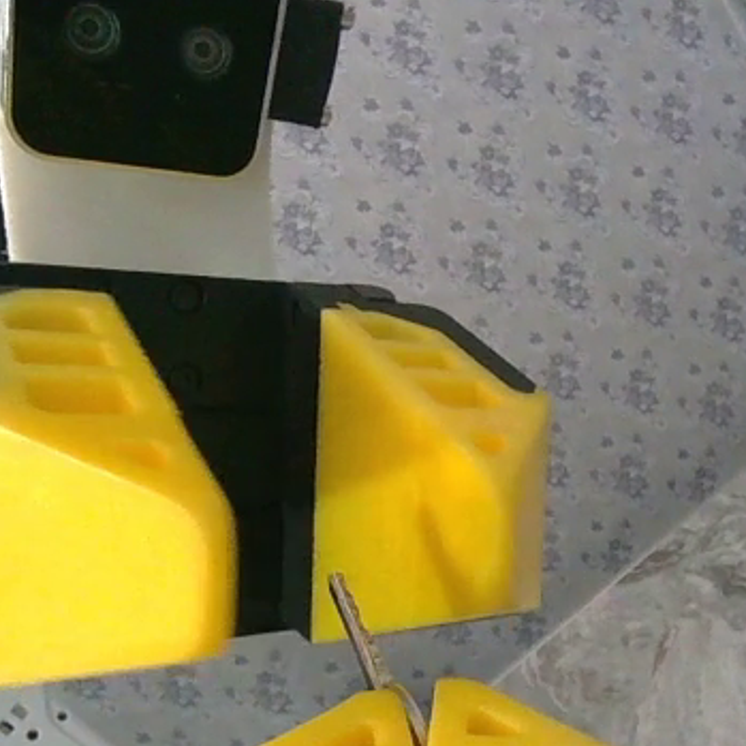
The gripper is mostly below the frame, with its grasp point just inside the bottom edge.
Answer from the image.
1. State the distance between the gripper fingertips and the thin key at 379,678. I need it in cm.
Around 0.8 centimeters.
